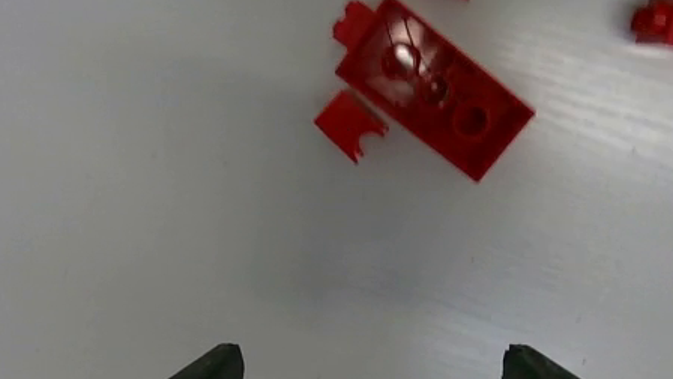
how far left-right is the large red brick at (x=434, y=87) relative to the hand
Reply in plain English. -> Best guess: 0.022 m to the right.
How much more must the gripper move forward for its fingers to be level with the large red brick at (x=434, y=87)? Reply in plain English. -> Around 0.099 m to go.
